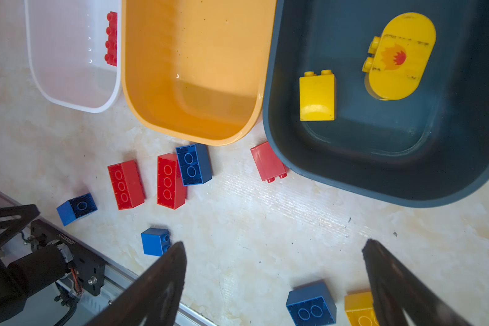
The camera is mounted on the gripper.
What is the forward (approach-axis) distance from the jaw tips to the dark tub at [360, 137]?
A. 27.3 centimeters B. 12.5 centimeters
B.

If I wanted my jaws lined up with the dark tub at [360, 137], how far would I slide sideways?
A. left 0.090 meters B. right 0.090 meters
B.

